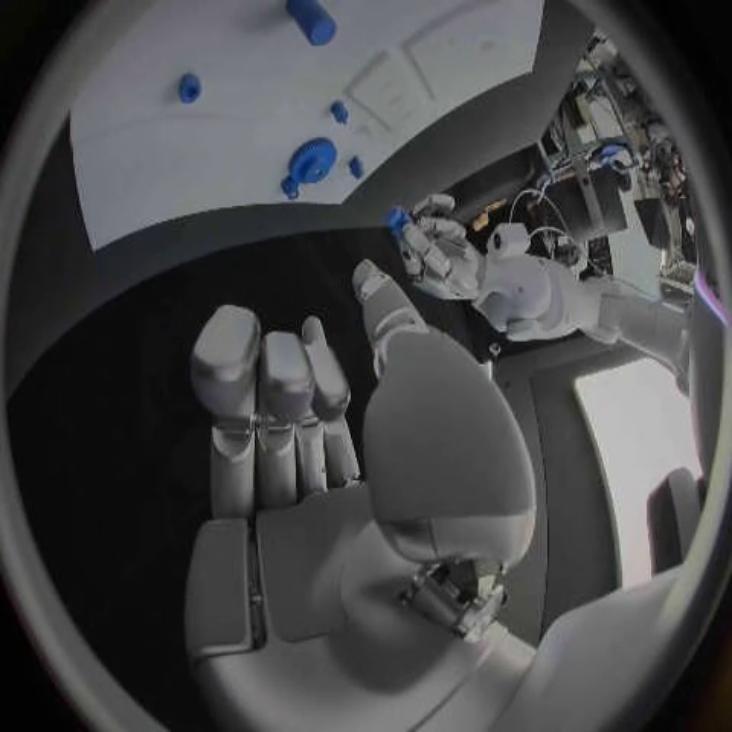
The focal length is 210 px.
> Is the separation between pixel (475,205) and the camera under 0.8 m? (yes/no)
No.
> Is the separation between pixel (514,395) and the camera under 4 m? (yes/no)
Yes.
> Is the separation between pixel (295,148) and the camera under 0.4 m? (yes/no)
Yes.
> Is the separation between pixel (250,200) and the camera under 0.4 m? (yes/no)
Yes.
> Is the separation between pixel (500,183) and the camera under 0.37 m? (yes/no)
No.
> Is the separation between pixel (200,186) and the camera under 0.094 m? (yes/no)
No.
